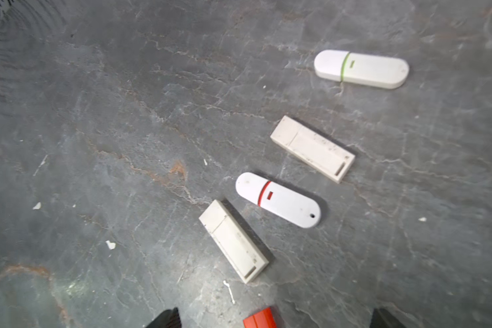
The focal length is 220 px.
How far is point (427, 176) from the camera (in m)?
0.13
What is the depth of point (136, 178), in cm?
19.4
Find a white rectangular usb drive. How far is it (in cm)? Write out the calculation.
Location: (236, 246)
Endpoints: (205, 209), (258, 274)
Size in pixels = √((258 - 205)² + (274 - 209)²) = 84 px
True size ≈ 5.6 cm
Depth = focal length × true size / size in pixels = 220 × 5.6 / 84 = 14.7 cm
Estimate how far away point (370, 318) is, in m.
0.12
